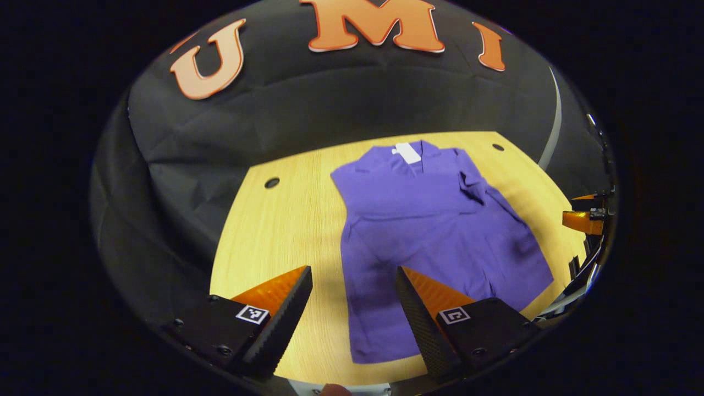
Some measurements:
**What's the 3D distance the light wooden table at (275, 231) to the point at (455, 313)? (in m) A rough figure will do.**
0.40 m

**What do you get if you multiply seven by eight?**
Seven times eight is fifty-six.

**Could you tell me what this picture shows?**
A fisheye view from a gripper shows a purple shirt lying partly folded on a light wooden table, with black fabric and large orange letters behind it.

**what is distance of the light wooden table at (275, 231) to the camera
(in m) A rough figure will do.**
0.39 m

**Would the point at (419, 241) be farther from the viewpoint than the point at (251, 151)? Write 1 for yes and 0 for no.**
0

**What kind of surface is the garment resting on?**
It is resting on a light wooden tabletop.

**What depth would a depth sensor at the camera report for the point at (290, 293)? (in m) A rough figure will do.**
0.10 m

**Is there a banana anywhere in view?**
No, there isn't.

